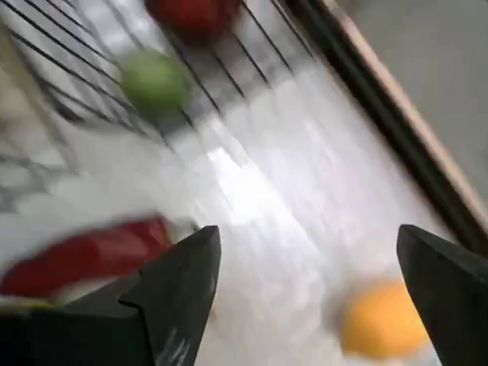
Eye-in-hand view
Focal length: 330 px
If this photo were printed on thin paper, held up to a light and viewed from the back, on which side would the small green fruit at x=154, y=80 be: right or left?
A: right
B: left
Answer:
A
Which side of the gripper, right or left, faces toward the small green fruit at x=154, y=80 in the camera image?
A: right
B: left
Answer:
B
